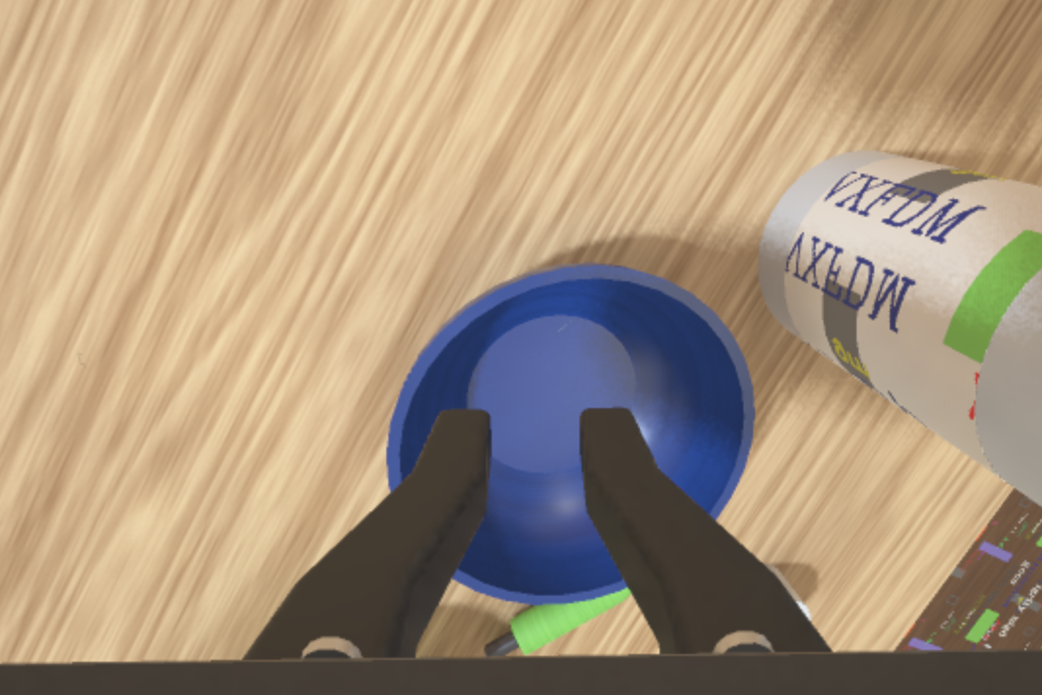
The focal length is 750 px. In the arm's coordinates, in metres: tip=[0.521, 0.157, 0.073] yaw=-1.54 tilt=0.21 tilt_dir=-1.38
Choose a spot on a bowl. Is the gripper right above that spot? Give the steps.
Bowl: pixel (543, 399)
Where the gripper would land: (483, 311)
Gap right in the picture ≈ 0.017 m
Gap up in the picture ≈ -0.032 m
Picture right, in the arm's axes = (cos(yaw), sin(yaw)) = (cos(-1.54), sin(-1.54)) = (0.031, -1.000)
Picture up, in the arm's axes = (-sin(yaw), cos(yaw)) = (1.000, 0.031)
Move = gap right × picture right + gap up × picture up = 0.017 × (0.031, -1.000) + (-0.032) × (1.000, 0.031) = (-0.031, -0.018) m
New position = tip + move = (0.521, 0.157) + (-0.031, -0.018) = (0.490, 0.139) m
Length of the move = √((-0.031)² + (-0.018)²) = 0.036 m
Lined up (within 0.02 m)? 0.036 ≥ 0.02, so no
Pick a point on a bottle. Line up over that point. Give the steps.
Bottle: pixel (990, 323)
Where the gripper would land: (483, 311)
Gap right in the picture ≈ 0.082 m
Gap up in the picture ≈ 0.013 m
Picture right, in the arm's axes = (cos(yaw), sin(yaw)) = (cos(-1.54), sin(-1.54)) = (0.031, -1.000)
Picture up, in the arm's axes = (-sin(yaw), cos(yaw)) = (1.000, 0.031)
Move = gap right × picture right + gap up × picture up = 0.082 × (0.031, -1.000) + 0.013 × (1.000, 0.031) = (0.016, -0.082) m
New position = tip + move = (0.521, 0.157) + (0.016, -0.082) = (0.537, 0.075) m
Length of the move = √(0.016² + (-0.082)²) = 0.084 m
Lined up before moving (within 0.02 m)? 0.084 ≥ 0.02, so no
